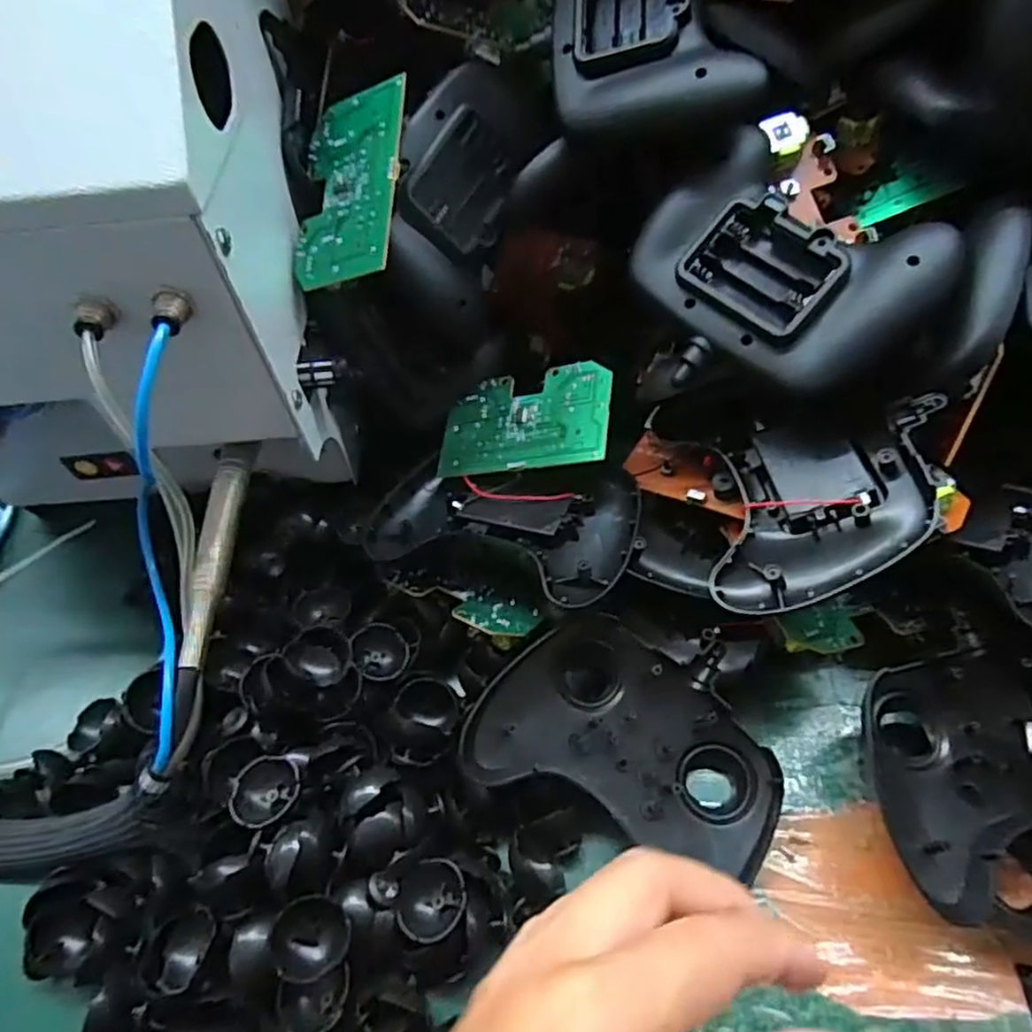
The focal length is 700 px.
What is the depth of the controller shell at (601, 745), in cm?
29.7
